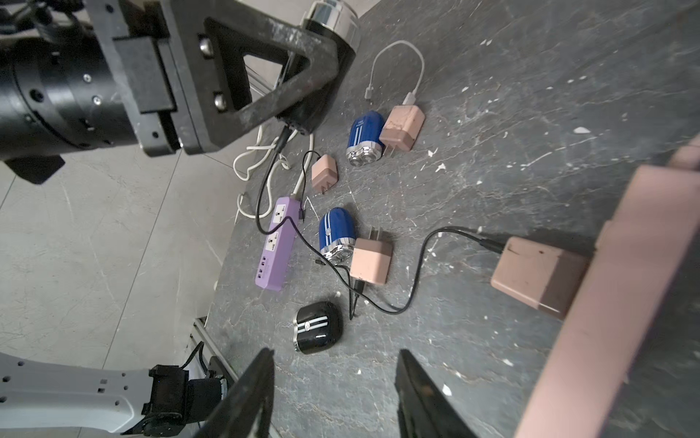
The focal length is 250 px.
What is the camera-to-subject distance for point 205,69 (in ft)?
0.345

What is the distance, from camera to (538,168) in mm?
211

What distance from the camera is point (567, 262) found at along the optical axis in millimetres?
162

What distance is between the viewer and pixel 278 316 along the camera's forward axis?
424 millimetres

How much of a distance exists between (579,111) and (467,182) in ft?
0.313

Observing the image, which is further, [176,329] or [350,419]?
[176,329]

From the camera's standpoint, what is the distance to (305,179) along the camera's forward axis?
456mm

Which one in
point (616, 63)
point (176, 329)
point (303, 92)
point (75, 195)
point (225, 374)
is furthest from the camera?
point (176, 329)

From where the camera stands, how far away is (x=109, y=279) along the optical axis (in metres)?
0.598

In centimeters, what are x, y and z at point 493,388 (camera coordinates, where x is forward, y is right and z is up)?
(19.1, 12.3, -12.3)

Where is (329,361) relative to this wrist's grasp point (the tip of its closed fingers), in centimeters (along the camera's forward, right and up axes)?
(21.9, -1.1, -12.0)

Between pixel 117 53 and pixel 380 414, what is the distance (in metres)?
0.318

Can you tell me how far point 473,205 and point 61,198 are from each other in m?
0.805

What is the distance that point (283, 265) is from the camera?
0.441 m

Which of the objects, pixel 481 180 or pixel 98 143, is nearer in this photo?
pixel 98 143

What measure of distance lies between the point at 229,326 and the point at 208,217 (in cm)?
33.4

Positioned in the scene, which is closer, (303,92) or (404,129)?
(303,92)

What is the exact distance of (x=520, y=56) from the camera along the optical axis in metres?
0.249

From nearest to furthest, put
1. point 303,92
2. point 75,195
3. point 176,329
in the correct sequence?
point 303,92 < point 75,195 < point 176,329

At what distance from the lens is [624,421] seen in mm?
145

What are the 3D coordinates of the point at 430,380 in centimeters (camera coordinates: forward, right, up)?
(7.8, 3.0, -4.8)

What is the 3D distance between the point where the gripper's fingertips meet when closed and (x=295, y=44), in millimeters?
133

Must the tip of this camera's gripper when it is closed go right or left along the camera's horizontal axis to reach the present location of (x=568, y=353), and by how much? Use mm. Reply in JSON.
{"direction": "right", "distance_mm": 131}

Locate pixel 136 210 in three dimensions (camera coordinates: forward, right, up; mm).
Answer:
(632, -516, 21)

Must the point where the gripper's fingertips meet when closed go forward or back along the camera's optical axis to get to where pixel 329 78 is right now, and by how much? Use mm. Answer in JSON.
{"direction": "forward", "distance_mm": 34}

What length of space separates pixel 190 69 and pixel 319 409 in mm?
346

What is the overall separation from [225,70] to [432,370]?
26.6cm
